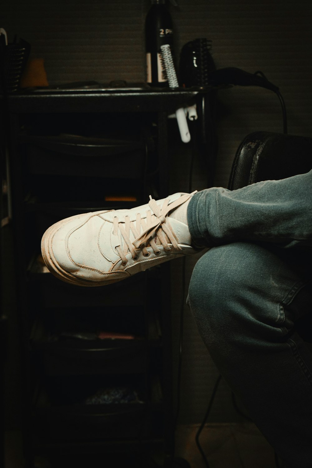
(1) What's the actual width across the white sneaker, in m? Leave out the unit.
Solution: 0.12
(2) From where this photo was taken, how far away is the black hair brush seen at column 195, row 63, in m? Leave out the unit.
Solution: 1.42
